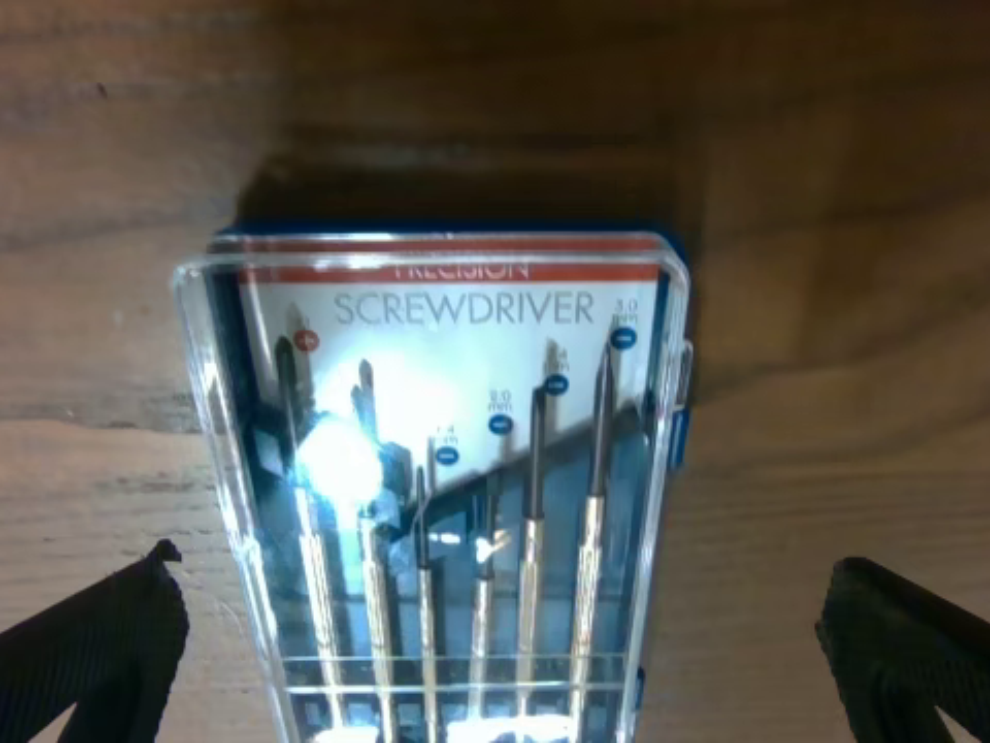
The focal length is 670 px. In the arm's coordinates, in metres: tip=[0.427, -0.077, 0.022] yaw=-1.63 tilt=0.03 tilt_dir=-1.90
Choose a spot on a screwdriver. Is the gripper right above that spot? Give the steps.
Screwdriver: at (592, 519)
Where the gripper would land: (493, 498)
Error right in the picture ≈ 0.018 m
Error up in the picture ≈ -0.003 m
Picture right, in the arm's axes = (cos(yaw), sin(yaw)) = (cos(-1.63), sin(-1.63)) = (-0.059, -0.998)
Picture up, in the arm's axes = (-sin(yaw), cos(yaw)) = (0.998, -0.059)
Move = error right × picture right + error up × picture up = 0.018 × (-0.059, -0.998) + (-0.003) × (0.998, -0.059) = (-0.004, -0.018) m
New position = tip + move = (0.427, -0.077) + (-0.004, -0.018) = (0.423, -0.095) m
Distance to move = √((-0.004)² + (-0.018)²) = 0.018 m
Lined up (within 0.02 m)? 0.018 < 0.02, so yes
